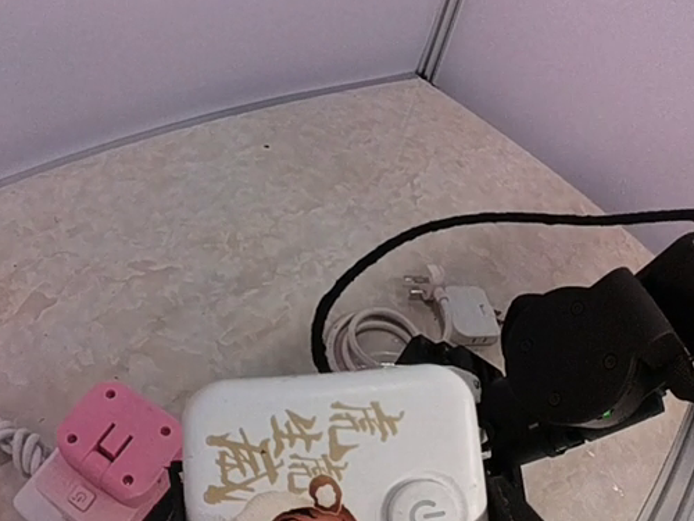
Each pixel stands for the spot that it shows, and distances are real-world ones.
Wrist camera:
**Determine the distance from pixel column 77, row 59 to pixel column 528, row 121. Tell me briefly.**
Around 775 mm.

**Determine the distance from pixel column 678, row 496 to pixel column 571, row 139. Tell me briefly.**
Around 643 mm.

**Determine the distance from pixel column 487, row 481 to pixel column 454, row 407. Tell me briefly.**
Around 17 mm.

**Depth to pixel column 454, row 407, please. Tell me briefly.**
Maybe 85 mm.

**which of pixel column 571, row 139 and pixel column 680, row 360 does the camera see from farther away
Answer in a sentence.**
I'd go with pixel column 571, row 139.

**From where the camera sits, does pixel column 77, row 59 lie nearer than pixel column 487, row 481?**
nope

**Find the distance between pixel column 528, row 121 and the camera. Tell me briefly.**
Depth: 880 mm.

